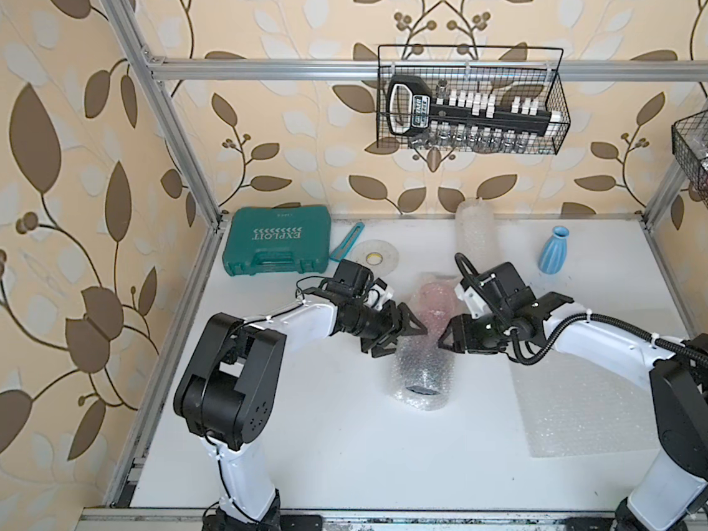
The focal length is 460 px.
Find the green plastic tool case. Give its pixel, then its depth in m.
(296, 237), 1.119 m
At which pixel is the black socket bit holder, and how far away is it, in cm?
(413, 106), 85.8 cm
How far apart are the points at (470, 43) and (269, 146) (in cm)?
51.4
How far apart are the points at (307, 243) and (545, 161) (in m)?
0.617
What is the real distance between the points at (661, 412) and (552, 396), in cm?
43.7
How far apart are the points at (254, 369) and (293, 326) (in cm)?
9.5
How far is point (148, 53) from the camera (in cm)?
91.7
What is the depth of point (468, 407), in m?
0.899
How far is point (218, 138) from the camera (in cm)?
107.8
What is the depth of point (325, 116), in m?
1.031
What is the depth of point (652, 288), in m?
1.104
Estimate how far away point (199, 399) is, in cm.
50.8
